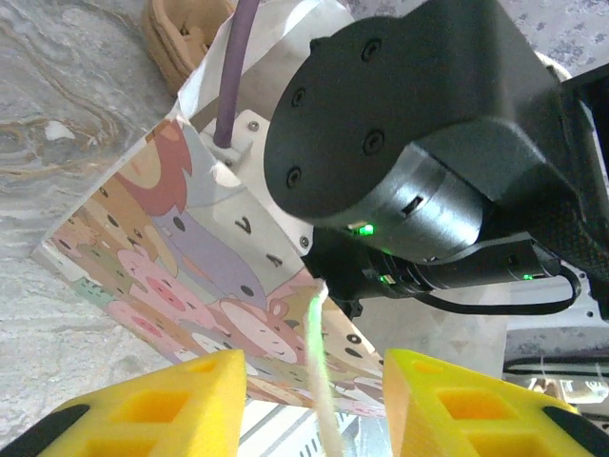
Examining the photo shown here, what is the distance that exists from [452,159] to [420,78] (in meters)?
0.019

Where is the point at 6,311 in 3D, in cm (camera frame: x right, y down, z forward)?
(-22.3, 6.1, 27.1)

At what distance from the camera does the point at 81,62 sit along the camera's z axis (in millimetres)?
347

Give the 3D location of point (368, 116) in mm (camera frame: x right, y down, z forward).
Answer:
(14, -27, 88)

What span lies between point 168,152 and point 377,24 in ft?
0.227

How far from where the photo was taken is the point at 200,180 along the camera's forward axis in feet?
0.378

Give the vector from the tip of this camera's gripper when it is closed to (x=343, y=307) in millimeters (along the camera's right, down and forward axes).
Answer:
(17, 8, 110)

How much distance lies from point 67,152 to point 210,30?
0.659 ft

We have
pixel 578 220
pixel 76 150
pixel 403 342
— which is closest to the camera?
pixel 578 220

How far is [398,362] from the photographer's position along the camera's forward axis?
80mm

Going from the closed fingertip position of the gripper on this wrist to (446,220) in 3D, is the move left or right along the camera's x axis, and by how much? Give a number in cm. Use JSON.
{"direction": "right", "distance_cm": 3.7}

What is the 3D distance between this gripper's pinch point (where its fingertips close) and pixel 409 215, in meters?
0.045

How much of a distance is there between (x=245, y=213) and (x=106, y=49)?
35.3 centimetres

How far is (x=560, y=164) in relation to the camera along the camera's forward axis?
0.091 meters

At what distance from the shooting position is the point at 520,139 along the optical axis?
0.075 metres

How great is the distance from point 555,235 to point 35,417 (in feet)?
1.131

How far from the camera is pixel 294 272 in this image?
0.127m

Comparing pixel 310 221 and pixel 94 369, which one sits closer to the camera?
pixel 310 221

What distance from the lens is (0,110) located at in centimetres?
29.5

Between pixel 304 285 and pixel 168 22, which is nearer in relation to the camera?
pixel 304 285

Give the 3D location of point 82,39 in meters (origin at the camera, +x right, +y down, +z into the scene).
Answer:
(-0.216, -0.181, 0.352)

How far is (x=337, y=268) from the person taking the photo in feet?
0.608

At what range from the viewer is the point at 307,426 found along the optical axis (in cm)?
44.0

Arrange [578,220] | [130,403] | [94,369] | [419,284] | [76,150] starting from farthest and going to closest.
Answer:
[76,150] > [94,369] > [419,284] > [578,220] > [130,403]

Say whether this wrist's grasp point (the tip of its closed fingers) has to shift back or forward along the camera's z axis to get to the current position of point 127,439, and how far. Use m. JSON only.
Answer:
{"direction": "back", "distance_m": 0.035}

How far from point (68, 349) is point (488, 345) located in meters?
0.418

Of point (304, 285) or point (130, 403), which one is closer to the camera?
point (130, 403)
